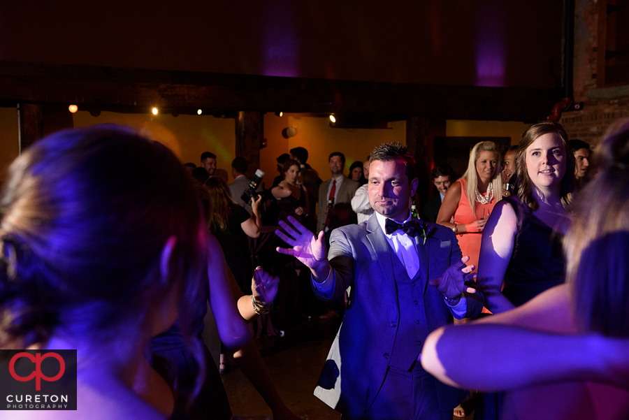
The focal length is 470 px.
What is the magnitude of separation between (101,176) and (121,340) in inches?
9.0

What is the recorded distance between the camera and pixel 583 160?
4.18 meters

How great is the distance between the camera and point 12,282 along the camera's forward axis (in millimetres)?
593

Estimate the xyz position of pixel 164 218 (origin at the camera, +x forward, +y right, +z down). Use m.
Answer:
(0.65, -0.21, 0.01)

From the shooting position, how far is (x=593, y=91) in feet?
24.8

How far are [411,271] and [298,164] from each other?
3492mm

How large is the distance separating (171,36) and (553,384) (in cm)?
637

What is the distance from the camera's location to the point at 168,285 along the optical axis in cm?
67

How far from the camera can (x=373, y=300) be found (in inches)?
69.3

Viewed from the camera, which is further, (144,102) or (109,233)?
(144,102)

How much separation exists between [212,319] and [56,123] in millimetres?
5096

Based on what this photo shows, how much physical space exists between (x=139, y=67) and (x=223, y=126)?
2.47 m

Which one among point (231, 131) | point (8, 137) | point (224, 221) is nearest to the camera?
point (224, 221)

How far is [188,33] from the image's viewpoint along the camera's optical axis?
243 inches

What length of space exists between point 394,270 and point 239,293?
0.59 metres

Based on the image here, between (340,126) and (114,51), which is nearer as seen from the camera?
(114,51)

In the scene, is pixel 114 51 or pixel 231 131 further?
pixel 231 131

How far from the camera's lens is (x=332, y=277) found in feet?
5.31

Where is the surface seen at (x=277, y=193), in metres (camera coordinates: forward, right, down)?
(5.18, -0.41, -0.18)

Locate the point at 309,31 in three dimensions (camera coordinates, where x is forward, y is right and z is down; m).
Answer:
(6.64, -0.06, -2.50)

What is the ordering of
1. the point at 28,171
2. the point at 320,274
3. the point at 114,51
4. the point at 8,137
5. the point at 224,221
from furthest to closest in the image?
the point at 8,137
the point at 114,51
the point at 224,221
the point at 320,274
the point at 28,171

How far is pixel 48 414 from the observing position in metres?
0.62

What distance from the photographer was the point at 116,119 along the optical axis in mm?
7809
